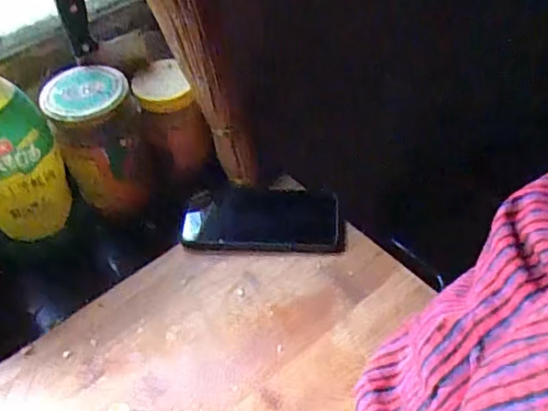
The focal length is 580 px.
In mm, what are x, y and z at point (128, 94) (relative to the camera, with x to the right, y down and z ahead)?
(-147, -112, 593)

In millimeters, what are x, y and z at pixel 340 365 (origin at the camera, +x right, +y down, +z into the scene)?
(59, 142, 514)

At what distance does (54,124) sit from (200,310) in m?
0.226

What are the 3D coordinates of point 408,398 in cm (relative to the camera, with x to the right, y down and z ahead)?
(7.8, 11.2, 33.7)

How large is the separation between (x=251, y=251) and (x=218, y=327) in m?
0.088

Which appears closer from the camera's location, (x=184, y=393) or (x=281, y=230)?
(x=184, y=393)

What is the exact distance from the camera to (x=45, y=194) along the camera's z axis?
576mm

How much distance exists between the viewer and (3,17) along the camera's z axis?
0.548 metres

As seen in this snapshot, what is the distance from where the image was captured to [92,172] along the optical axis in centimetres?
59.5

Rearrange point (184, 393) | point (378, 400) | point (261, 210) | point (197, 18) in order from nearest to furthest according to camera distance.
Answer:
point (378, 400), point (184, 393), point (197, 18), point (261, 210)

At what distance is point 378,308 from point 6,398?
342 millimetres

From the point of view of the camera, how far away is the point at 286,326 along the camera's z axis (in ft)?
1.802

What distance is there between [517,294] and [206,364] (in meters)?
0.299

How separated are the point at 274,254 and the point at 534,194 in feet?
0.941

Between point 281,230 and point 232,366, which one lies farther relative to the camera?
point 281,230

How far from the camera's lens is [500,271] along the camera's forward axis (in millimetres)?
333

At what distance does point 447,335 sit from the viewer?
0.328 metres

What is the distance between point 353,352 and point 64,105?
0.354 metres

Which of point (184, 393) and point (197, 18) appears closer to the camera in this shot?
point (184, 393)

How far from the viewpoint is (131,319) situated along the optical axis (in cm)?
56.3

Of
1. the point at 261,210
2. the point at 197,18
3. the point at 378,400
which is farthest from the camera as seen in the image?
the point at 261,210

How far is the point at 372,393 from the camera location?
0.356 meters

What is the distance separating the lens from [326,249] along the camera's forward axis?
0.595 m
